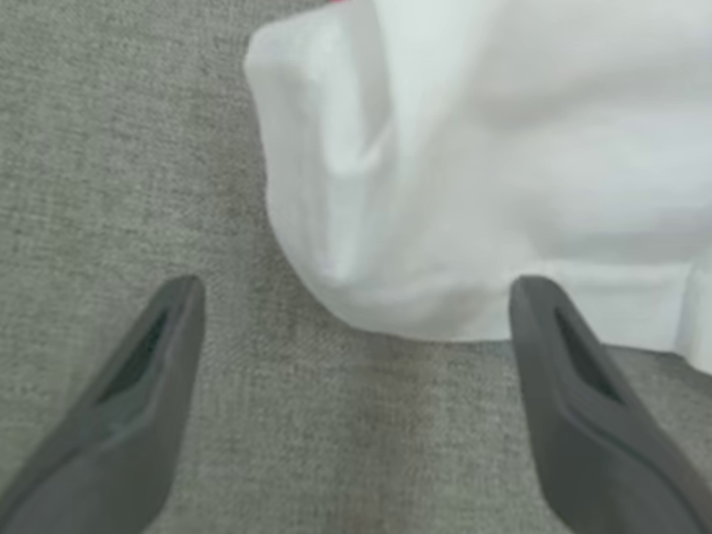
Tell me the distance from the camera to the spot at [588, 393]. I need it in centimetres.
The camera is 8.3 cm from the spot at [588, 393].
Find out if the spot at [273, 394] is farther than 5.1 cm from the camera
Yes
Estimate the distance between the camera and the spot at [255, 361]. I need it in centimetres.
Roughly 11.9 cm.
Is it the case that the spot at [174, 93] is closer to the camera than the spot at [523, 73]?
No
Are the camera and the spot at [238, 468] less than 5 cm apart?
No
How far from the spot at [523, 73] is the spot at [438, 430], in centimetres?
Roughly 5.7 cm in a straight line.
